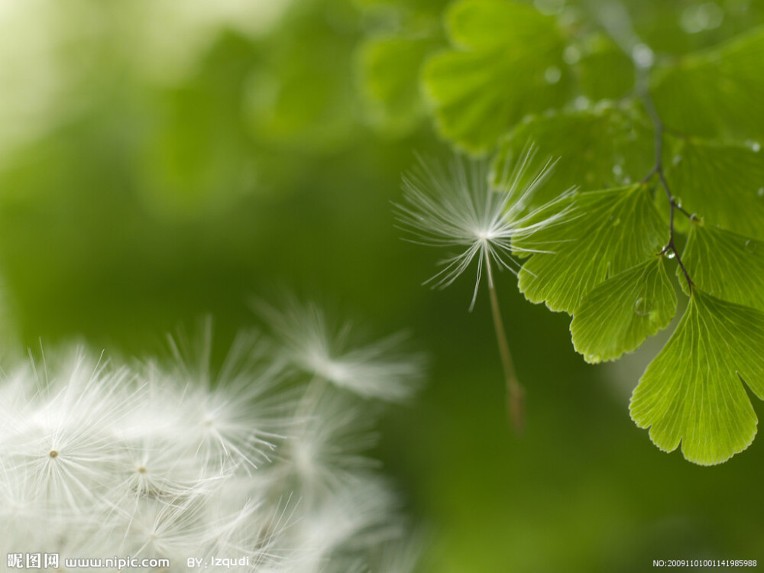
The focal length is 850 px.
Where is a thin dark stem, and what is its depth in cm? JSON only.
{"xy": [664, 181], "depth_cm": 5.0}
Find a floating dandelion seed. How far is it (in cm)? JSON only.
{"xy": [477, 230], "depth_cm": 5.1}
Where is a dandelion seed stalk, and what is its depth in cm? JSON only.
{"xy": [505, 357], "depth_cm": 5.6}
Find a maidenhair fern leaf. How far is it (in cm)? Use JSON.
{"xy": [584, 147], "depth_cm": 5.4}
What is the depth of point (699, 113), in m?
0.061
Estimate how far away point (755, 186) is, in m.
0.052
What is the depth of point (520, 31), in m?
0.062
